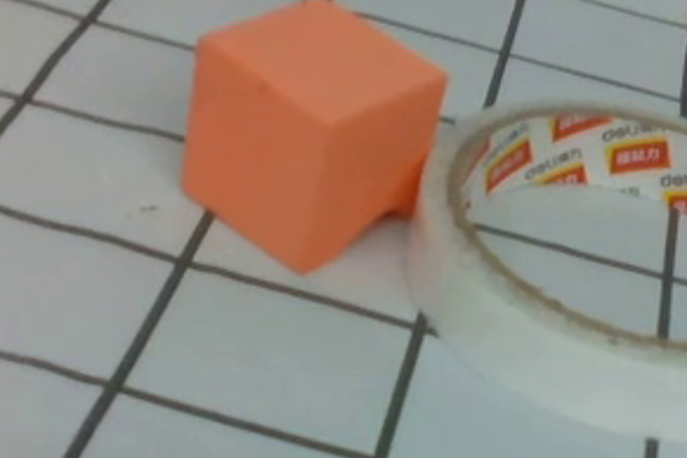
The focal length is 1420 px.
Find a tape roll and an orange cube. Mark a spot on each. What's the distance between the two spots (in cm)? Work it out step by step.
Tape roll: pixel (593, 371), depth ≈ 25.9 cm
Orange cube: pixel (315, 112), depth ≈ 26.1 cm
Difference in the image plane ≈ 7.0 cm
Depth difference = 26.1 − 25.9 = 0.2 cm
Distance = √(difference in the image plane² + depth difference²) = √(7.0² + 0.2²) = 7.0 cm
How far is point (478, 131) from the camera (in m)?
0.302
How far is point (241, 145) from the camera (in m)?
0.275
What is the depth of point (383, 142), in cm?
27.7
